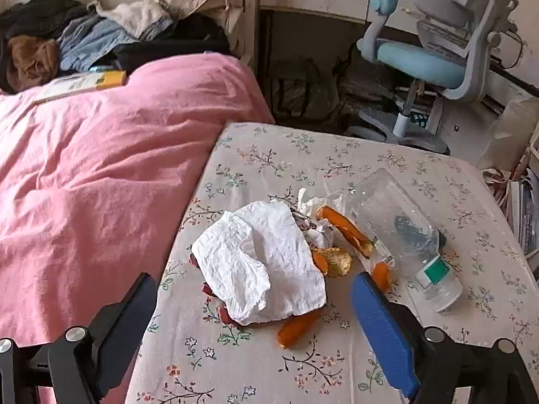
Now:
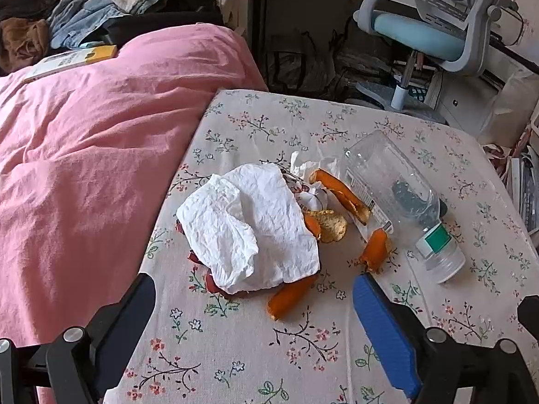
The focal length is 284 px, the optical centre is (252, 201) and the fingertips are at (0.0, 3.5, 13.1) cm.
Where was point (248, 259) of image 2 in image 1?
[261, 294]
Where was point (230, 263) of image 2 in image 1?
[244, 297]
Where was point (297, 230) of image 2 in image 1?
[306, 266]
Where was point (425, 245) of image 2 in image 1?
[425, 277]
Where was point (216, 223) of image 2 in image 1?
[230, 259]
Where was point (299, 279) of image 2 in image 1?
[307, 312]
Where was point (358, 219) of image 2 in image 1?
[362, 253]
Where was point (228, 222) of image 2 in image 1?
[241, 258]
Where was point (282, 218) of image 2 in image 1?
[292, 255]
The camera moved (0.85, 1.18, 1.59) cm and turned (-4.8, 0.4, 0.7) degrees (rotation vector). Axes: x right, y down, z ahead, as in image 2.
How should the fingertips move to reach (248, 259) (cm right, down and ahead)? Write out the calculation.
Same point in image 1: (261, 294)
Lens distortion: small
With the camera's turn undone = (261, 294) rotated by (4.8, -0.4, -0.7) degrees = (260, 268)
Disparity in x = 260 - 248 = 12 px
Pixels from centre = 260 - 252 = 8 px
Depth = (focal length · move right - pixels from centre · move ahead) / disparity = (284 · 0.85 - 8 · 1.59) / 12 = (241.4 - 12.72) / 12 = 228.68 / 12 = 19.1 cm
Right of the camera = (x - centre x) · depth / focal length = (248 - 252) · 19.1 / 284 = -0.3 cm
Down from the camera = (y - centre y) · depth / focal length = (259 - 201) · 19.1 / 284 = 3.9 cm
Offset = (right, down, depth) - fingertips = (-0.3, 3.9, 19.1) - (0.0, 3.5, 13.1) = (-0.3, 0.4, 6.0) cm
Between the fingers? no
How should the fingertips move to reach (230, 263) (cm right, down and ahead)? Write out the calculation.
Same point in image 1: (244, 297)
Lens distortion: small
With the camera's turn undone = (244, 297) rotated by (4.8, -0.4, -0.7) degrees = (243, 271)
Disparity in x = 243 - 230 = 13 px
Pixels from centre = 243 - 252 = -9 px
Depth = (focal length · move right - pixels from centre · move ahead) / disparity = (284 · 0.85 - (-9) · 1.59) / 13 = (241.4 - (-14.31)) / 13 = 255.71 / 13 = 19.7 cm
Right of the camera = (x - centre x) · depth / focal length = (230 - 252) · 19.7 / 284 = -1.5 cm
Down from the camera = (y - centre y) · depth / focal length = (263 - 201) · 19.7 / 284 = 4.3 cm
Offset = (right, down, depth) - fingertips = (-1.5, 4.3, 19.7) - (0.0, 3.5, 13.1) = (-1.5, 0.8, 6.6) cm
Between the fingers? no
